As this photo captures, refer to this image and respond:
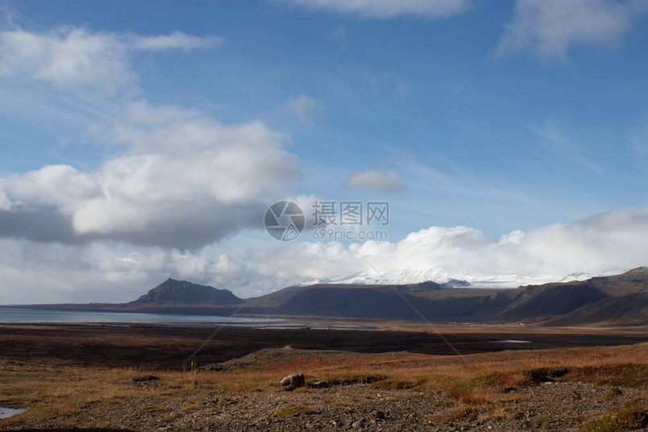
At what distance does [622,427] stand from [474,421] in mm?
3814

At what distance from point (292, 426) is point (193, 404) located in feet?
25.3

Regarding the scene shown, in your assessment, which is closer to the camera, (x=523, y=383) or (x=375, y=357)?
(x=523, y=383)

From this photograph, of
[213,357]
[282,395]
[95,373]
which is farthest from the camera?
[213,357]

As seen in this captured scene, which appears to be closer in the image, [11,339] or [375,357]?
[375,357]

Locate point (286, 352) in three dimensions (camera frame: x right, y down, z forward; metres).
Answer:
(-4.39, 16.08, 56.61)

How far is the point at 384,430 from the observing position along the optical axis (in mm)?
13723

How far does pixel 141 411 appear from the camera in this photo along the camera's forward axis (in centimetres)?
1898

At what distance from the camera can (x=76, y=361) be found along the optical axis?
54826mm

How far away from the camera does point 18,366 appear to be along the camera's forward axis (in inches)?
1597

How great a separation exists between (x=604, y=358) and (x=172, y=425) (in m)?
27.8

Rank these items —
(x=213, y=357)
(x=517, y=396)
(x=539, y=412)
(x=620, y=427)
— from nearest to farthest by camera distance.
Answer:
(x=620, y=427)
(x=539, y=412)
(x=517, y=396)
(x=213, y=357)

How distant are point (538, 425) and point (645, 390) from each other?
754cm

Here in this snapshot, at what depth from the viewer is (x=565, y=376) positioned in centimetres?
2205

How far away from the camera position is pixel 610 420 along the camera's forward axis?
40.2 ft

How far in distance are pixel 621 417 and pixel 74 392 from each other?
24.4 m

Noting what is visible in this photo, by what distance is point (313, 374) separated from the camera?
31.6 metres

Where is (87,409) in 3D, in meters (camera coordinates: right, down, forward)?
(-9.85, 8.10, 20.15)

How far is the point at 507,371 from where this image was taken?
23360 millimetres

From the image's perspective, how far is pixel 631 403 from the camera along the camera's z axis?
14.4m

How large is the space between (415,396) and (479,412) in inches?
188

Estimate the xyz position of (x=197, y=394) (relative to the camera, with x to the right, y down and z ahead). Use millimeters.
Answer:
(-6445, 9099, 24538)

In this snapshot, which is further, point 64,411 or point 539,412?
point 64,411
